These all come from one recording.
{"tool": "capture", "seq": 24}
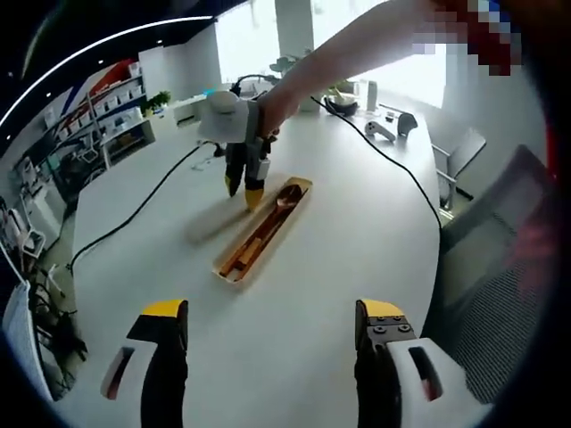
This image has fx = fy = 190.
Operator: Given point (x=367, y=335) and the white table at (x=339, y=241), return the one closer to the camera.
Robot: Point (x=367, y=335)
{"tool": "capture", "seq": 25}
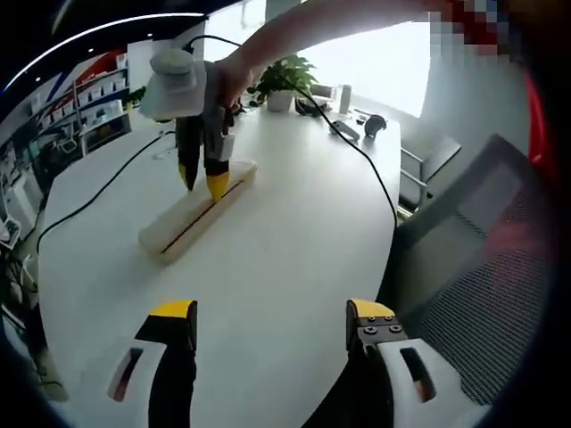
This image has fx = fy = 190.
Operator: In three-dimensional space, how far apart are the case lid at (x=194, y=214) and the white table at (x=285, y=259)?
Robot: 0.145 m
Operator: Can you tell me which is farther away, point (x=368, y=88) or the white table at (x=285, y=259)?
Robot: Point (x=368, y=88)
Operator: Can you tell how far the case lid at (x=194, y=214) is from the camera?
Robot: 0.258 m
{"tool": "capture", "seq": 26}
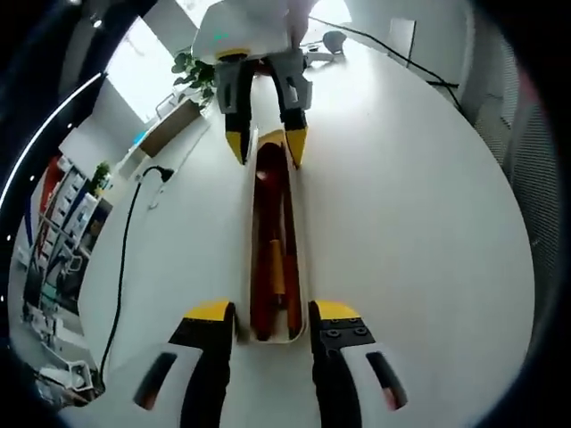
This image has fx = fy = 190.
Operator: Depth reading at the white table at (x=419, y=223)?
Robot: 0.121 m
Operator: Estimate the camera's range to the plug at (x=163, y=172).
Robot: 0.379 m
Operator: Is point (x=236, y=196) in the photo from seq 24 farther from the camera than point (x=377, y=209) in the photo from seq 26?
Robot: Yes
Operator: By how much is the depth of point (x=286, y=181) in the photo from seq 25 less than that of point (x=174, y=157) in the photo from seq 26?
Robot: 0.104 m
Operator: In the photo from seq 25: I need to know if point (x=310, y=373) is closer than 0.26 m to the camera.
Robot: Yes
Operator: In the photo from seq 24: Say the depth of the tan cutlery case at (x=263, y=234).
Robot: 0.287 m
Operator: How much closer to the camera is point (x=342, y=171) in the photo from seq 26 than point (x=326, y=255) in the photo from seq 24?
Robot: 0.076 m
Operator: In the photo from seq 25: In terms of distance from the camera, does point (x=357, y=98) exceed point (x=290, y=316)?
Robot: Yes
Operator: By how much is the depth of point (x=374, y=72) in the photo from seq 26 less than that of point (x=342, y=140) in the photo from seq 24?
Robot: 0.272 m
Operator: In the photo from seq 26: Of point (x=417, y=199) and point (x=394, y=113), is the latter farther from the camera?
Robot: Yes
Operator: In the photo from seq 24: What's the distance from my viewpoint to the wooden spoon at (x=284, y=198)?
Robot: 0.331 m
